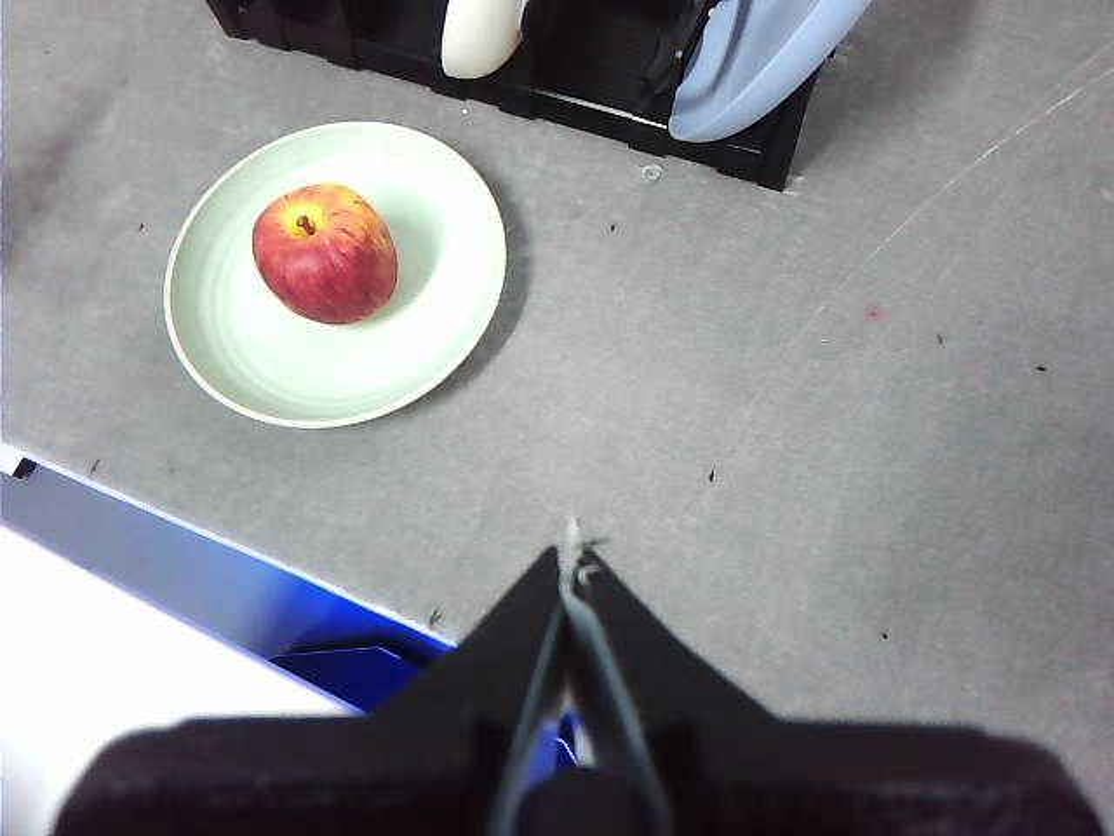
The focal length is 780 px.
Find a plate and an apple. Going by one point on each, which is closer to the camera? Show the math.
Plate: at (427, 333), depth ~ 45.5 cm
Apple: at (326, 253), depth ~ 40.3 cm
Depths: 40.3 < 45.5
Answer: apple
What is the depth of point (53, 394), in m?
0.464
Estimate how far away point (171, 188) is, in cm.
51.0
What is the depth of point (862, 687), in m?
0.377
